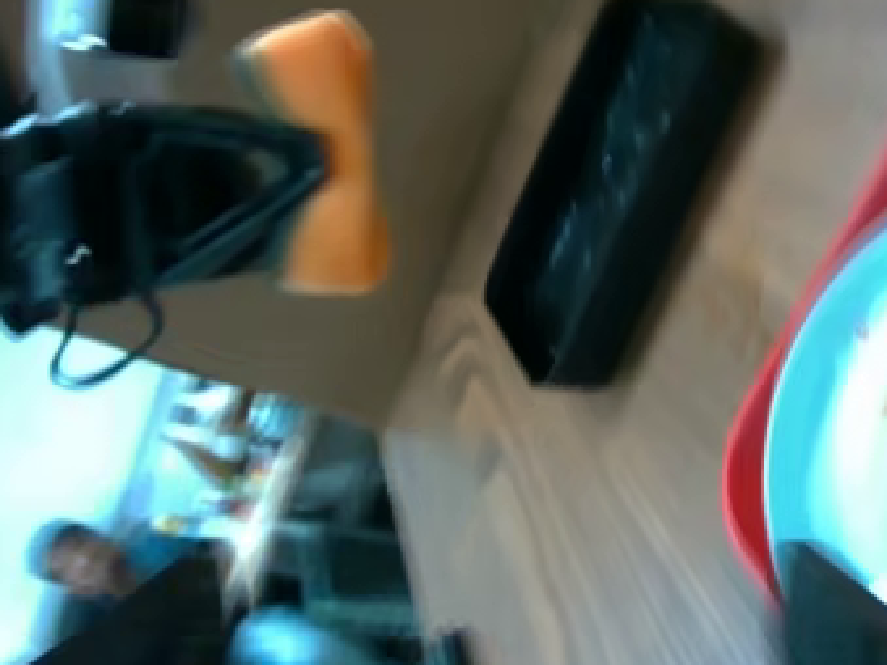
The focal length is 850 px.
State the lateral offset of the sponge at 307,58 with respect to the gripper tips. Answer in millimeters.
68 mm to the left

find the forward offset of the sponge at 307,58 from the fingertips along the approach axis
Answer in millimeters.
approximately 216 mm

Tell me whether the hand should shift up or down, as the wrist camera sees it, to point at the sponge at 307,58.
up

